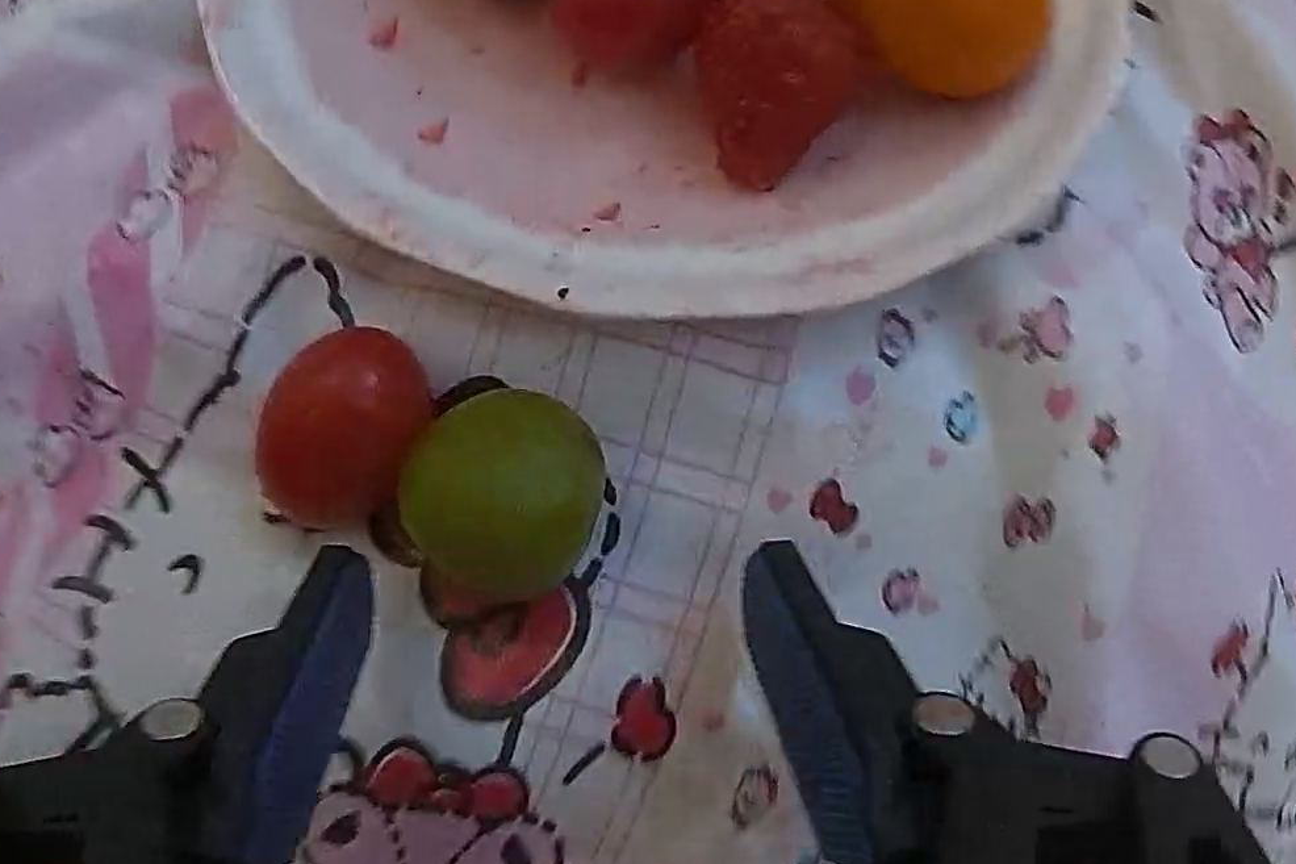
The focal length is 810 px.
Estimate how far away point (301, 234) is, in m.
0.150
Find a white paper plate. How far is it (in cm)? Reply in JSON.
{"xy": [355, 137], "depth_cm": 14.1}
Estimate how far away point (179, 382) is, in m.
0.149
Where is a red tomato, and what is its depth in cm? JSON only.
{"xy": [345, 426], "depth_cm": 12.6}
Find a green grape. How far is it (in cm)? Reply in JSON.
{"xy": [501, 489], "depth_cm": 11.8}
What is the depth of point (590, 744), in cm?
12.3
